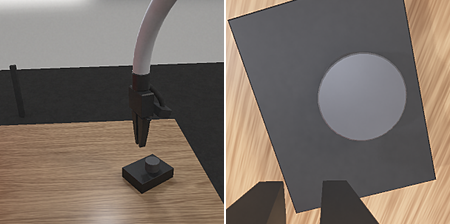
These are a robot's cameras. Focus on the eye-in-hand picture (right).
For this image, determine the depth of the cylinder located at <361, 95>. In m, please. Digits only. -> 0.129
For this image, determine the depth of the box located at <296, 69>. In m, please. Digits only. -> 0.154
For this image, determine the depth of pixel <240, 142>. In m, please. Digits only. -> 0.196
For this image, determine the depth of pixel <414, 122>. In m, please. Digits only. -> 0.161
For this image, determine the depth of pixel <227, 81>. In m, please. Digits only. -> 0.186
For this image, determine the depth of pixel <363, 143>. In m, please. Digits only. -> 0.163
